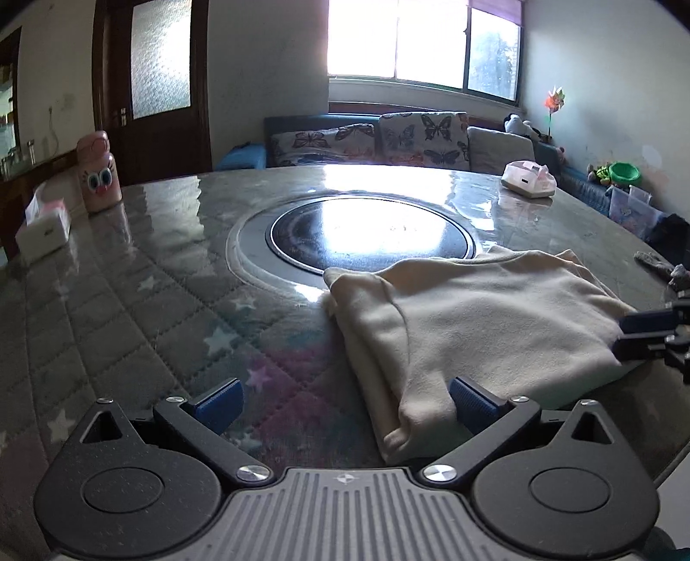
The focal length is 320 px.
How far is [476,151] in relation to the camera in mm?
1853

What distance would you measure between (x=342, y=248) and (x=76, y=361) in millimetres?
264

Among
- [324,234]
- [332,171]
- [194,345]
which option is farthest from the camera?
[332,171]

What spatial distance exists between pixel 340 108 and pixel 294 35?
0.64 metres

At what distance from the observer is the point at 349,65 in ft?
7.08

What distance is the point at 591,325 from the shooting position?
0.618 feet

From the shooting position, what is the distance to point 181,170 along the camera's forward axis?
1.89 m

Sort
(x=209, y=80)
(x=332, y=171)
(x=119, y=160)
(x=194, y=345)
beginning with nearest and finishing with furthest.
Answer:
(x=194, y=345) → (x=332, y=171) → (x=209, y=80) → (x=119, y=160)

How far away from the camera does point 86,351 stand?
178 mm

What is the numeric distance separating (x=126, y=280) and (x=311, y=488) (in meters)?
0.29

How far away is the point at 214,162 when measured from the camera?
5.876ft

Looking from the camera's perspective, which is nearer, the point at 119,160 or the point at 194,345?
the point at 194,345

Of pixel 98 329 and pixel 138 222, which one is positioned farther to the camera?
pixel 138 222

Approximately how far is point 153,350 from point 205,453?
0.16 metres

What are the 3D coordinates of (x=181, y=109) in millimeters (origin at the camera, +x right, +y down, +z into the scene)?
(-1126, -1316, 1668)

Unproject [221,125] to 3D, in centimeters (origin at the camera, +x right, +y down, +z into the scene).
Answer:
(-78.5, -111.4, 167.4)

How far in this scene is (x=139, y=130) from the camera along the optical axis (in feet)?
5.48

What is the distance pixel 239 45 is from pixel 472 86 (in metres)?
2.18

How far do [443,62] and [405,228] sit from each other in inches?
116.15

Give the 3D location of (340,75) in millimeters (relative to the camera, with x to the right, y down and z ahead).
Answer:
(-53, -1870, 2148)

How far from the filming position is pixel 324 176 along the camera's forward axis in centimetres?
54.4

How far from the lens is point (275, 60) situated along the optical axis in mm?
1522

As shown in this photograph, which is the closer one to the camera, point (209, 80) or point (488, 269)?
point (488, 269)
